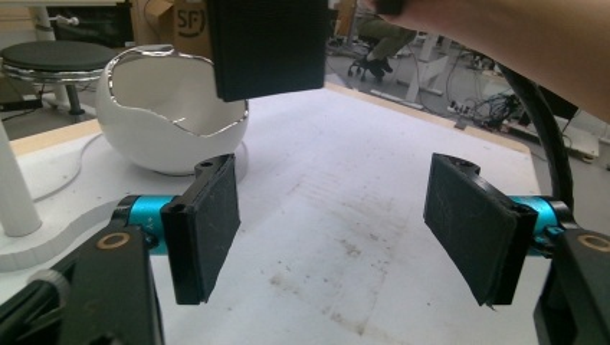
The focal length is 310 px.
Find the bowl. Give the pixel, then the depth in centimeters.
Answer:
(171,135), 25.5 centimeters

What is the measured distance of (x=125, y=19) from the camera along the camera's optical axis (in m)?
2.450

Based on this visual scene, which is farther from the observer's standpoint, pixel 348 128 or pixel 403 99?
pixel 403 99

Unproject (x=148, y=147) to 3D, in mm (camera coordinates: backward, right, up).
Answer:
(-260, -131, 21)

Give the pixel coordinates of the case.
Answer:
[266,46]

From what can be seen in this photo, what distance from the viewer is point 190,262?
0.246ft

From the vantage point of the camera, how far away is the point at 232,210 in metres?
0.103

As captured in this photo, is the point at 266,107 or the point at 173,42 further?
the point at 173,42

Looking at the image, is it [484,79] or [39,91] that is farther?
[484,79]

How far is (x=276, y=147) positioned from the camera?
41.6 cm

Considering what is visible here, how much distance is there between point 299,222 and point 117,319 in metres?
0.251

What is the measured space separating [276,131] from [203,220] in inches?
15.14

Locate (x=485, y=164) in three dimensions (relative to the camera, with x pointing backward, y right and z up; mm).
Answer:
(-474, 275, 12)

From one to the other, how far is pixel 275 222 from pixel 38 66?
39.13 inches

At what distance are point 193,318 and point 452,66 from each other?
355.4 cm

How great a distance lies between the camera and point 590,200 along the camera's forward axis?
78.01 inches

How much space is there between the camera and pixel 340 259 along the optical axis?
264 mm

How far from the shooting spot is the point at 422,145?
1.624 ft

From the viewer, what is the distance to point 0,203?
0.205 meters
